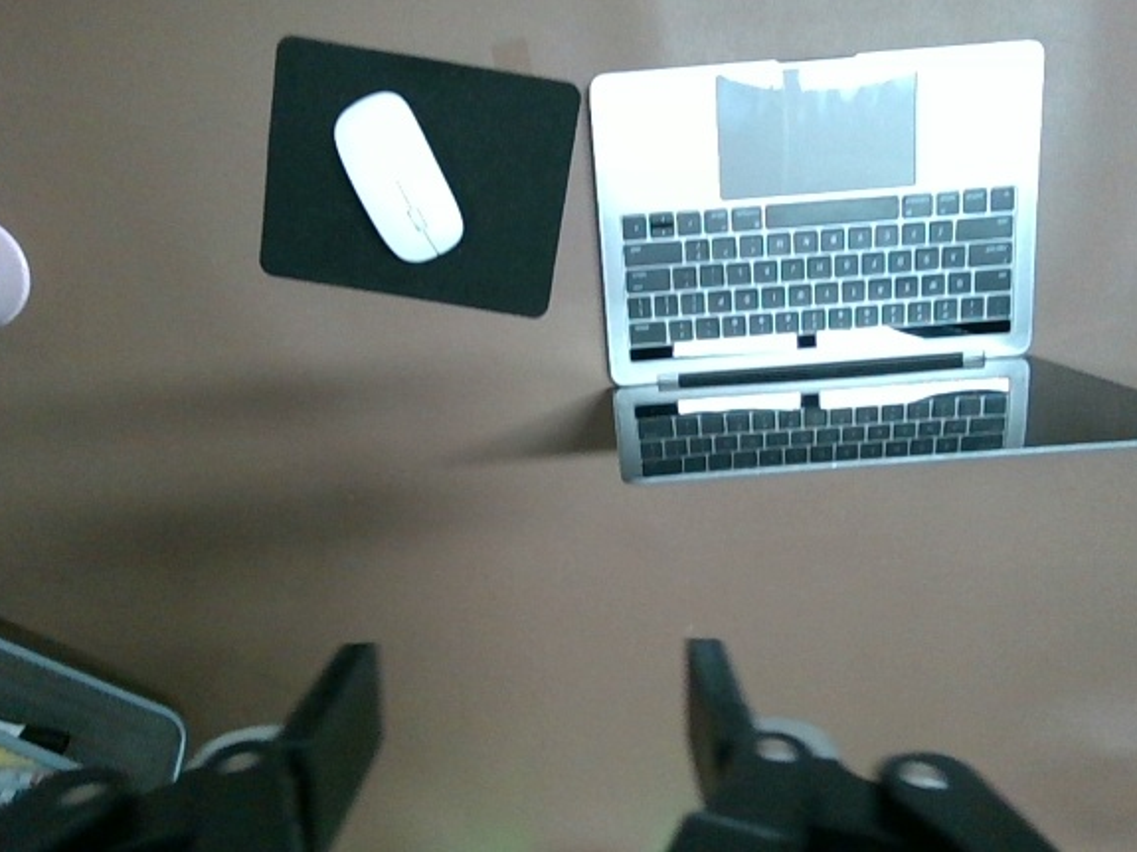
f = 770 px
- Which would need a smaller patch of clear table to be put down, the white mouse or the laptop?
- The white mouse
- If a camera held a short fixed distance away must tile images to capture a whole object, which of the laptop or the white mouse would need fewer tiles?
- The white mouse
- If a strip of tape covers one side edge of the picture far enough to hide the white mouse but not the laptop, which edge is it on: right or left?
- Left
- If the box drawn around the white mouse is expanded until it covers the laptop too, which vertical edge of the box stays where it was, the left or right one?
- Left
